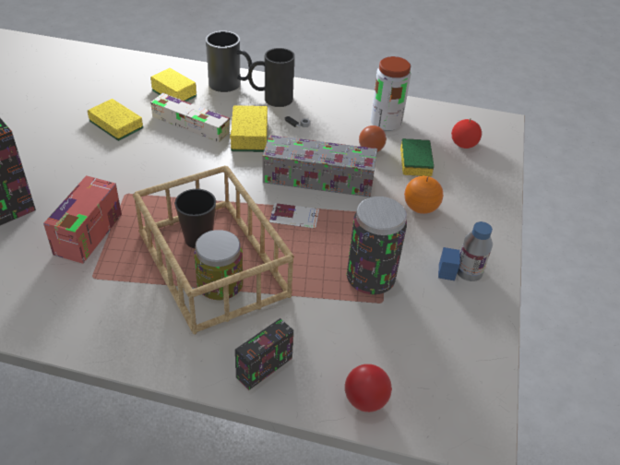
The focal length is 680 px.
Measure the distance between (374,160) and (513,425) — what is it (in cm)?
54.6

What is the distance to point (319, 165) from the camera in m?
1.28

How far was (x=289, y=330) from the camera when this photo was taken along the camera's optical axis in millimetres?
988

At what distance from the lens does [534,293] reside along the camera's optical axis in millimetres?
2241

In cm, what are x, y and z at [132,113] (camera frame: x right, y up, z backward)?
(-37.6, 25.3, -143.4)

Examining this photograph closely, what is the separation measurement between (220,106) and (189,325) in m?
0.63

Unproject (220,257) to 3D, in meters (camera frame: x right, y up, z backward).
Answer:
(-0.139, -0.039, -1.051)

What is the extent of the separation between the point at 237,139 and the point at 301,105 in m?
0.22

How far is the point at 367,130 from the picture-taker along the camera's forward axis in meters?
1.39

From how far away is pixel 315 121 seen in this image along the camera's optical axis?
1495 mm

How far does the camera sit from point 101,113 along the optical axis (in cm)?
142.6

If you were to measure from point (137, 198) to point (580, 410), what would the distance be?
1.43 meters

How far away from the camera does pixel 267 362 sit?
0.98 meters

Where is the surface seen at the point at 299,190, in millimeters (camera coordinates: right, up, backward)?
(-21, 81, -1324)

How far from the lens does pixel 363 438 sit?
949 mm

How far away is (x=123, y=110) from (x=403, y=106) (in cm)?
59.5

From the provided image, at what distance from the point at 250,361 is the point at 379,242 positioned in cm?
27.0

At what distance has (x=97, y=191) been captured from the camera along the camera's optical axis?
46.30 inches
